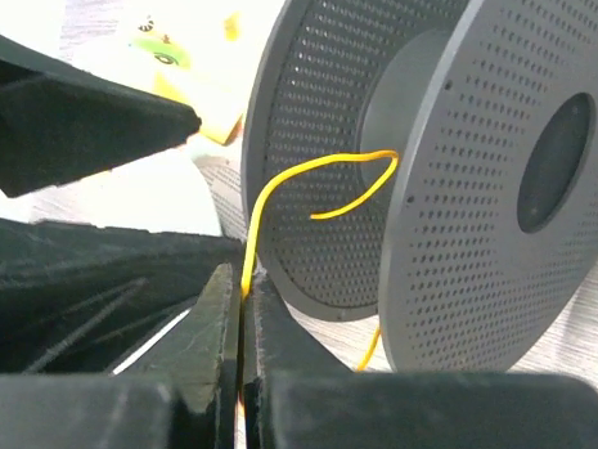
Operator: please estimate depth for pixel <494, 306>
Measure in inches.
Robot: 8.5 in
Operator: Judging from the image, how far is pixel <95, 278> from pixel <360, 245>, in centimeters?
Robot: 13.8 cm
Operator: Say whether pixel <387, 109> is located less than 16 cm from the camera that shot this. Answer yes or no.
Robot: no
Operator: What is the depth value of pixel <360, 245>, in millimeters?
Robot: 253 mm
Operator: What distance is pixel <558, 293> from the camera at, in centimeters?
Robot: 26.5 cm
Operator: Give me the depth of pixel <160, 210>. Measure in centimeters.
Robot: 43.8 cm
